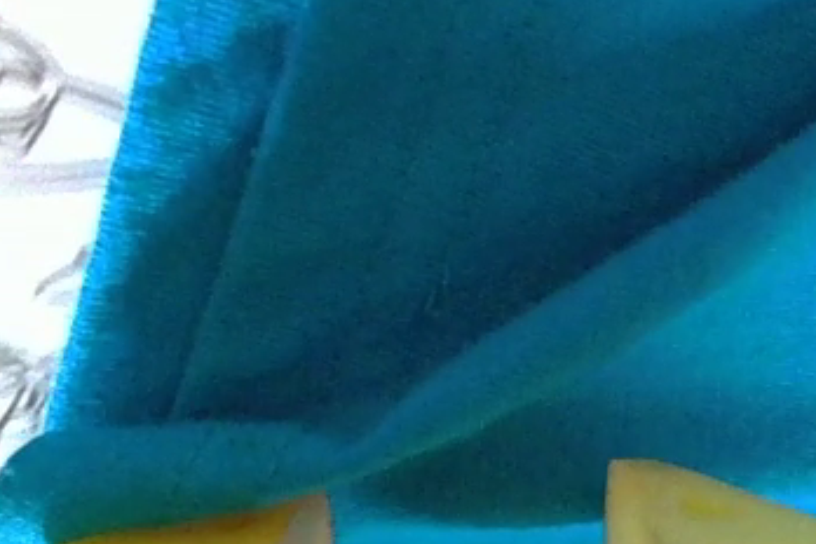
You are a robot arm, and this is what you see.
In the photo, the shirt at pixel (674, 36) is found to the right of the gripper.
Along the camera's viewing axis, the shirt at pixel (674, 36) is 3 in out.
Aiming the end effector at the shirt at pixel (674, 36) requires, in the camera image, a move up.
